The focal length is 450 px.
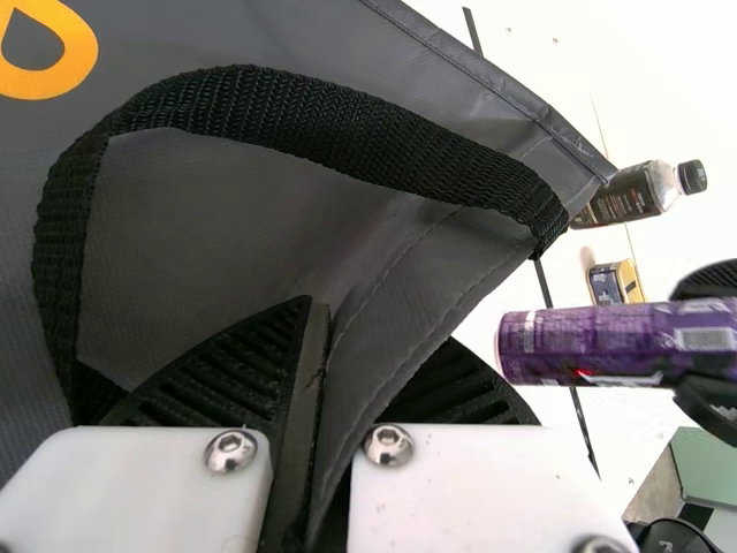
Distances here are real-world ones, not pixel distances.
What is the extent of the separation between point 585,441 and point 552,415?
0.09 m

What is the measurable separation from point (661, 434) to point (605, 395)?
0.20m

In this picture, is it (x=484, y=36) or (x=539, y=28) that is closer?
(x=484, y=36)

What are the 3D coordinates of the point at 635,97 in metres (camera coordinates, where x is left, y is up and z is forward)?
(-0.433, 0.279, 0.722)

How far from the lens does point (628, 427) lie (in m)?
0.67

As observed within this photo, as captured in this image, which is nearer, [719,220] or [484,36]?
[484,36]

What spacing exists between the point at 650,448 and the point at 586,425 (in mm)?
200

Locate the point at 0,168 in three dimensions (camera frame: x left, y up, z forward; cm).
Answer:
(12.0, 3.3, 14.5)

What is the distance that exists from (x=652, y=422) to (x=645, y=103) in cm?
51.6

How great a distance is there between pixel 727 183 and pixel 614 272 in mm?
229

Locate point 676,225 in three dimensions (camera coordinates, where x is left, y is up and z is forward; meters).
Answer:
(-0.503, 0.072, 0.726)

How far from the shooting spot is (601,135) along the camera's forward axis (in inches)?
30.03

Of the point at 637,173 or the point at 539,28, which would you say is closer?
the point at 637,173

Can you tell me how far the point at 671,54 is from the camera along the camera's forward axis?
67.5 cm

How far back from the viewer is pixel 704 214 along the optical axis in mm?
696

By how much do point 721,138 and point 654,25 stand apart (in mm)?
201

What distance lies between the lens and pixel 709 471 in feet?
6.73

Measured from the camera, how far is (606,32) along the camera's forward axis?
0.73 metres

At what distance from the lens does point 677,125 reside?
0.69 meters

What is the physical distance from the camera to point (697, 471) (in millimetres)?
2093

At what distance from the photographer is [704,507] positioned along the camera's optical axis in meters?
2.13
